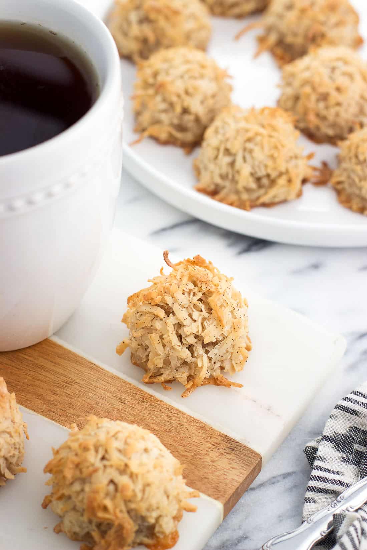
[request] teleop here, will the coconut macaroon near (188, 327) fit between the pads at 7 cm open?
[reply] Yep.
